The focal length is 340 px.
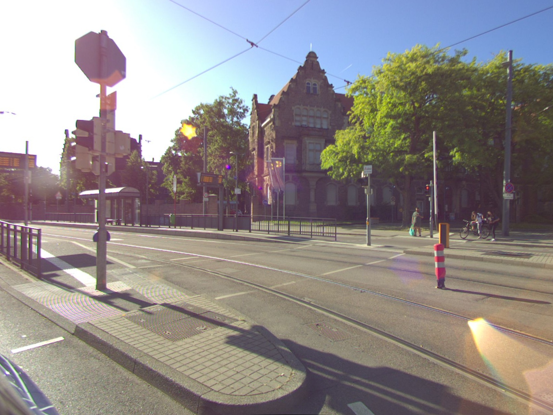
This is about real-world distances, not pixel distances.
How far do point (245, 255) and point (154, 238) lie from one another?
893cm

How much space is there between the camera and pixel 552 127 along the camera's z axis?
2358 cm

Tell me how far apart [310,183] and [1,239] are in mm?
34382

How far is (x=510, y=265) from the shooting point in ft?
27.5

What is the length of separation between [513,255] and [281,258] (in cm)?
650

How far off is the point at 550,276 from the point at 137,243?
1442 centimetres

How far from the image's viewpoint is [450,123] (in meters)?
21.8

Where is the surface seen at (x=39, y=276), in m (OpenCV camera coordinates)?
(-5.02, 1.43, 7.57)

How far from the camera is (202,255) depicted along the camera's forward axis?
37.1 feet

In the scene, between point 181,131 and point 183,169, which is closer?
point 183,169

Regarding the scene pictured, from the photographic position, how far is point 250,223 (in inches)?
789

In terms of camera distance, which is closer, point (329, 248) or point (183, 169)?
point (329, 248)

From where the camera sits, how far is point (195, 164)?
2404 inches

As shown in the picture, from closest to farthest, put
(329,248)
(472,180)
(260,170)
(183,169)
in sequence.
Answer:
1. (329,248)
2. (260,170)
3. (472,180)
4. (183,169)

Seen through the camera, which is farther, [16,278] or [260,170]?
[260,170]

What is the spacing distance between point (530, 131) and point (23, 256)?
3234 cm

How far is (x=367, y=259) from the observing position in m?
9.80

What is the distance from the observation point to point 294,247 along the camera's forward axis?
13.6 metres

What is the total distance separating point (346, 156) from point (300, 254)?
1663 centimetres

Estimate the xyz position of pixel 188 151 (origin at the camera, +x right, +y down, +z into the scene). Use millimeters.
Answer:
(-16278, -10044, 65056)

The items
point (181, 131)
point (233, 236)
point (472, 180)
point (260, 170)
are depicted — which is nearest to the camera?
point (233, 236)

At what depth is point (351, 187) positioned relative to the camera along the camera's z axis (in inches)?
1778

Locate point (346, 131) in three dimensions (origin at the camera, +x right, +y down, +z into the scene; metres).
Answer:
(5.52, -5.79, 26.94)
